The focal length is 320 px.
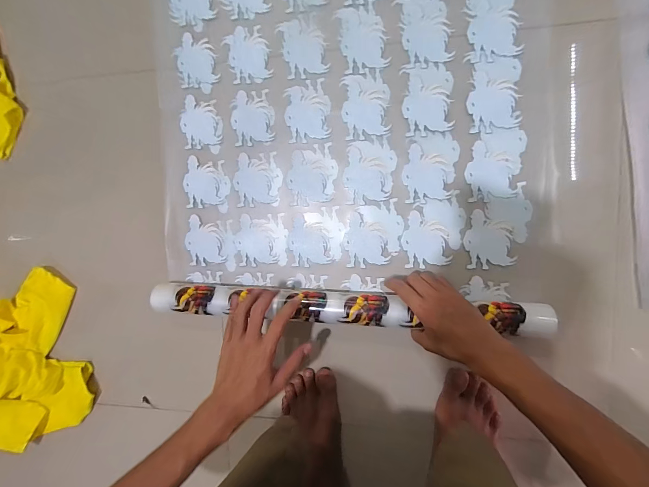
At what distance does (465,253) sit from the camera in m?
0.478

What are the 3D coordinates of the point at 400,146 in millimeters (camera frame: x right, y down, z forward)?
(115, -148, 482)

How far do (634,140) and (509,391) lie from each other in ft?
1.263

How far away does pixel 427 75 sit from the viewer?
0.471m

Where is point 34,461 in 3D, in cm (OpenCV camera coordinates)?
(-116.0, 87.2, 126.4)

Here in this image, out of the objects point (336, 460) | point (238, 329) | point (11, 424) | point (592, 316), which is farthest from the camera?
point (11, 424)

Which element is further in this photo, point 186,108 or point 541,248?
point 186,108

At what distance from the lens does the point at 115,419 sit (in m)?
1.492

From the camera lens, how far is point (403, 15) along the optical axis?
0.472 meters

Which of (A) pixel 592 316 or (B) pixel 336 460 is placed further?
(B) pixel 336 460

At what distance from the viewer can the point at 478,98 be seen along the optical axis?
460mm

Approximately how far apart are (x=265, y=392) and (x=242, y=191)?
0.311 m

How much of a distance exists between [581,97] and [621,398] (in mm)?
434

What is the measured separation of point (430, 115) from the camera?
1.548ft

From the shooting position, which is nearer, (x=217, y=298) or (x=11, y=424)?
(x=217, y=298)

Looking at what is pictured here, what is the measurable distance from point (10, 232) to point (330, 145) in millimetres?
729

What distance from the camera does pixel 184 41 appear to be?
532mm

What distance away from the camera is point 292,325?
545mm

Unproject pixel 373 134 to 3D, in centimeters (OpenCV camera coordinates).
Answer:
(7.6, -16.9, 48.9)

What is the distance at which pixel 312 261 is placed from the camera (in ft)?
1.702

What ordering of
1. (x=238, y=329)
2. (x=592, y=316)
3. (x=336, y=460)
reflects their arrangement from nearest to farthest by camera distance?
(x=238, y=329)
(x=592, y=316)
(x=336, y=460)

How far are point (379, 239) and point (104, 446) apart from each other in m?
1.666

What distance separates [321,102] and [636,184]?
46.1 centimetres
